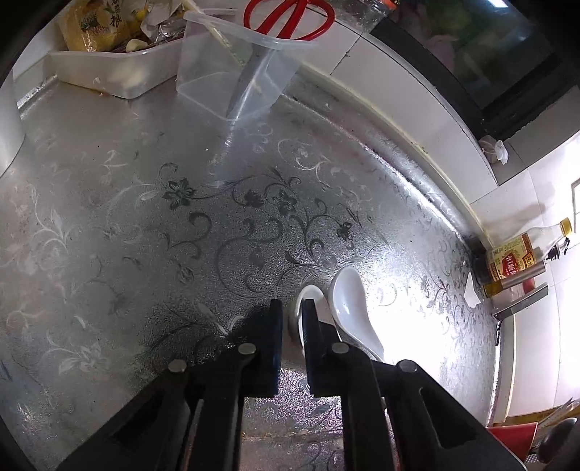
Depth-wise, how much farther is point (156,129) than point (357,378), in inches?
3.3
